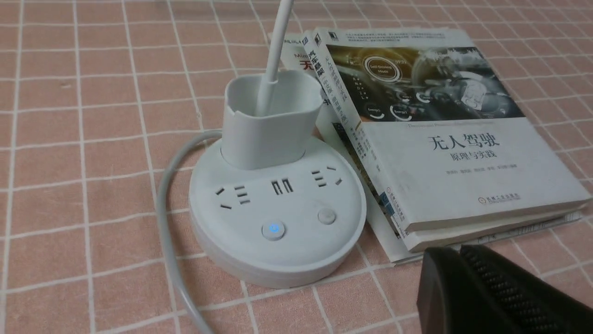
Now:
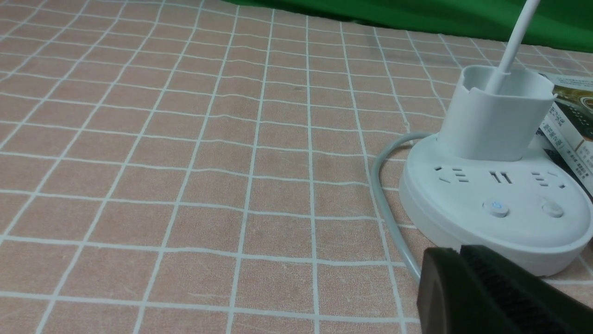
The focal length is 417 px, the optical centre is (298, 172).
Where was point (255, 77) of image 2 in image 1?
[4, 75]
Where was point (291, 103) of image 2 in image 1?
[56, 109]
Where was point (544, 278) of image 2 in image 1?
[325, 278]
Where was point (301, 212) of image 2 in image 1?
[75, 273]
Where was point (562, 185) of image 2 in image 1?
[339, 180]
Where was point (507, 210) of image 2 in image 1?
[284, 231]
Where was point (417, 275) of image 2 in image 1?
[202, 324]
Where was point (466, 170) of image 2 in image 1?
[248, 187]
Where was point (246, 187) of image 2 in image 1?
[2, 256]
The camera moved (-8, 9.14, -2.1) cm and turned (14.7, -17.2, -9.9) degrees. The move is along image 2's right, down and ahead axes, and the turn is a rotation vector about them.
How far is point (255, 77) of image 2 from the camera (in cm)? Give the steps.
Same point in image 1: (4, 75)
Lens distortion: small
Corrected for the turn = (4, 75) rotated by (-14.7, 17.2, 9.9) degrees = (177, 158)
Disparity in y = 158 - 77 = 81 px
Pixels from centre = 158 - 172 = -14 px
Depth = (focal length × move down - pixels from centre × move ahead) / disparity = (417 × 9.14 - (-14) × (-2.1)) / 81 = (3811.38 - 29.4) / 81 = 3781.98 / 81 = 46.7 cm
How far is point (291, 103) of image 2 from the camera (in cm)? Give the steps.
Same point in image 1: (56, 109)
Lens distortion: small
Corrected for the turn = (56, 109) rotated by (-14.7, 17.2, 9.9) degrees = (208, 192)
Disparity in y = 192 - 103 = 89 px
Pixels from centre = 192 - 172 = 20 px
Depth = (focal length × move down - pixels from centre × move ahead) / disparity = (417 × 9.14 - 20 × (-2.1)) / 89 = (3811.38 - (-42)) / 89 = 3853.38 / 89 = 43.3 cm
